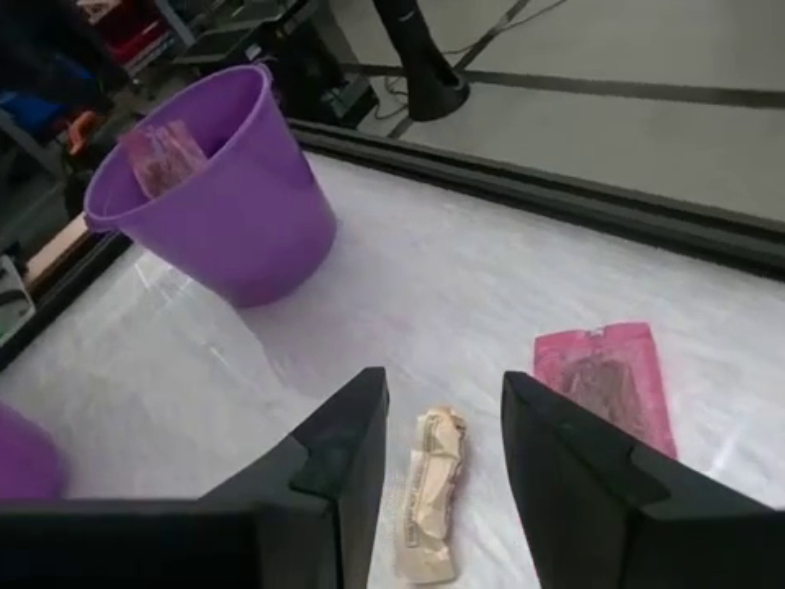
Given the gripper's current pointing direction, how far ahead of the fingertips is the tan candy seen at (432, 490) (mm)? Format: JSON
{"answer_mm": 94}
